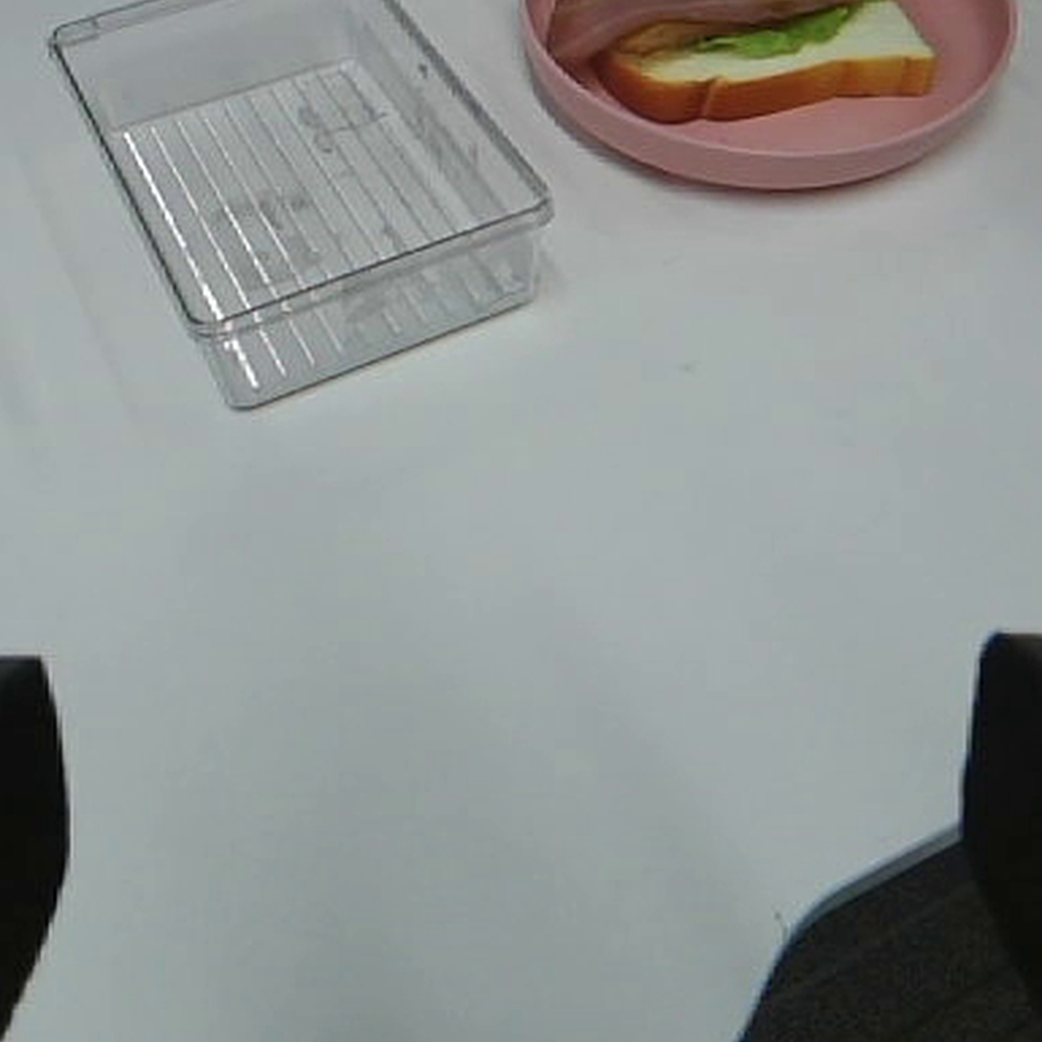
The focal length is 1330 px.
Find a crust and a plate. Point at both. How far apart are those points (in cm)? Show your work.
Crust: pixel (905, 74), depth ≈ 56.1 cm
Plate: pixel (832, 142), depth ≈ 54.9 cm
Gap across the image ≈ 4.5 cm
Depth gap = 56.1 - 54.9 = 1.2 cm
Total distance = √(gap across the image² + depth gap²) = √(4.5² + 1.2²) = 4.7 cm
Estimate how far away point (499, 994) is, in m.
0.339
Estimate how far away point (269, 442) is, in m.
0.458
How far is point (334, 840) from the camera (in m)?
0.366
